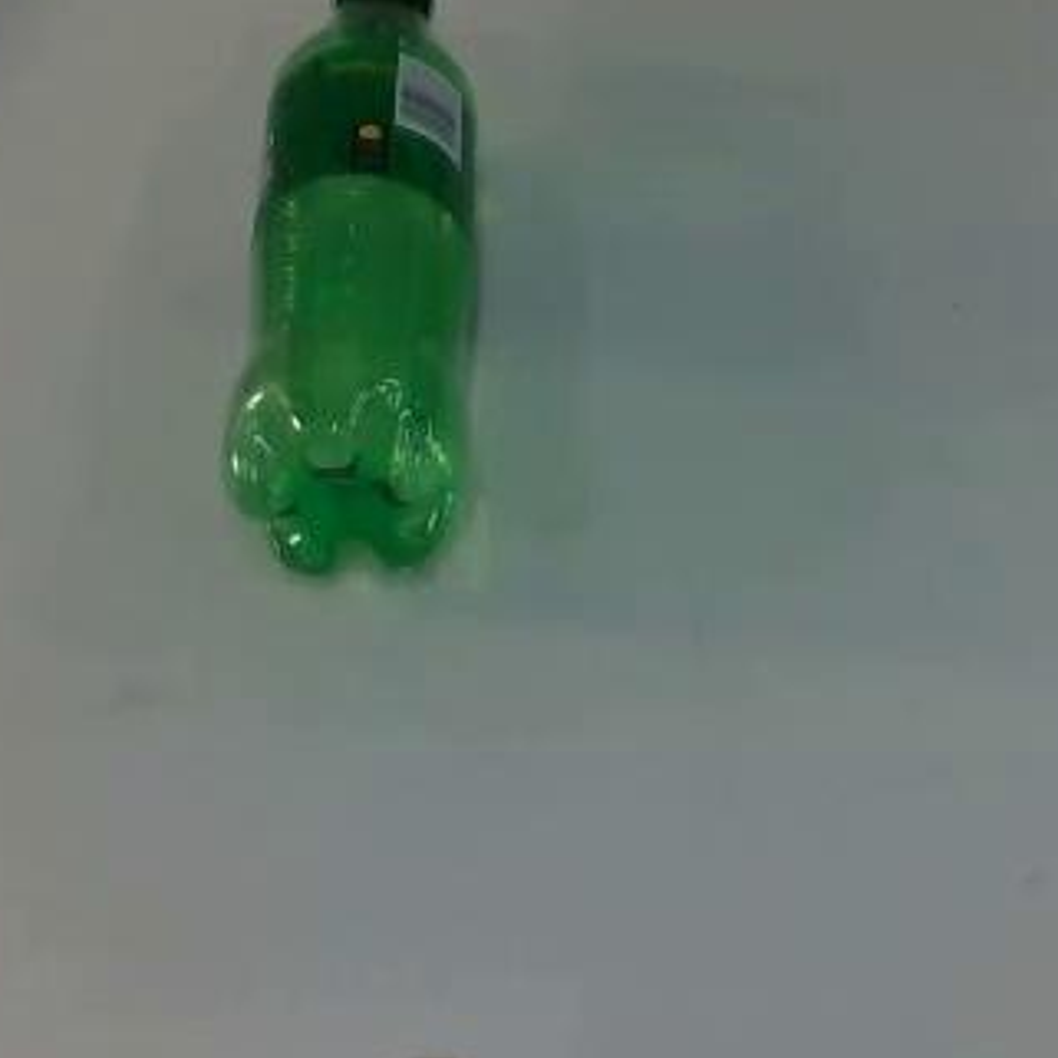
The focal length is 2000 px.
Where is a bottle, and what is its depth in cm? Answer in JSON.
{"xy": [344, 436], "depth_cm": 48.9}
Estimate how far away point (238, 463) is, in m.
0.51
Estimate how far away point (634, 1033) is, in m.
0.43
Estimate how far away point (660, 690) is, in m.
0.49
